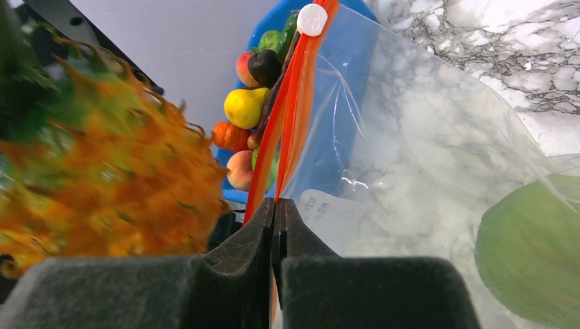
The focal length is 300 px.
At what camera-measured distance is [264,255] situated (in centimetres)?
8.4

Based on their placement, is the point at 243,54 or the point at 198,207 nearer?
the point at 198,207

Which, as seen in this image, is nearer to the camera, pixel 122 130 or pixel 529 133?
pixel 122 130

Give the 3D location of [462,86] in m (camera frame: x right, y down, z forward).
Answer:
(0.196, -0.092, 0.337)

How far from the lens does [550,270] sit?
0.231 m

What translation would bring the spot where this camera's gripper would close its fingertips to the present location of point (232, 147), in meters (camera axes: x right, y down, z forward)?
(-0.105, -0.055, 0.409)

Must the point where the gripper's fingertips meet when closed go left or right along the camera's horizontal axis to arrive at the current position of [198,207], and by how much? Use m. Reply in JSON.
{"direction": "left", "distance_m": 0.035}

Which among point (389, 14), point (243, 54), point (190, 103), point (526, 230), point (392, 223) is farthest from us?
point (190, 103)

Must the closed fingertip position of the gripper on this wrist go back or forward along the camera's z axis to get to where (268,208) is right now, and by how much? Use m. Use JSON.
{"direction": "back", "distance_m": 0.026}

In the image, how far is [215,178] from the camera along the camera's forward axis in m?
0.141

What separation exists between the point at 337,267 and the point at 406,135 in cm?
38.2

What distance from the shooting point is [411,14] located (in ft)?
1.455

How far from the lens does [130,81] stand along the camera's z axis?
0.387 feet

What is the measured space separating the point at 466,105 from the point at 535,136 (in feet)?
0.262

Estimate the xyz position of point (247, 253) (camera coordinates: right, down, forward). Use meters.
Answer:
(-0.012, 0.023, 0.079)

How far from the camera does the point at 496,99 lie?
11.83 inches

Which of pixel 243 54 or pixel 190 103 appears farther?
pixel 190 103

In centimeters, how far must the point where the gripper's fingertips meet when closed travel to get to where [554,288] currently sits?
23.4

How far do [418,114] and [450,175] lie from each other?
98 millimetres

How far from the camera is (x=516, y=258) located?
0.251 m

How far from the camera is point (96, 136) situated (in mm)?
102

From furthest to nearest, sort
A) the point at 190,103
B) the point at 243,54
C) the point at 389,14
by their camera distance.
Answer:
the point at 190,103
the point at 243,54
the point at 389,14

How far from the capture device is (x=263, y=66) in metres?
0.533

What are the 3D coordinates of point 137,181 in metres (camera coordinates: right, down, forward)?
(-0.058, 0.006, 0.110)

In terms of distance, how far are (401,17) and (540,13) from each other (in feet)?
0.666

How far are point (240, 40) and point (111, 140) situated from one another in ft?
2.057

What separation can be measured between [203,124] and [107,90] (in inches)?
25.68
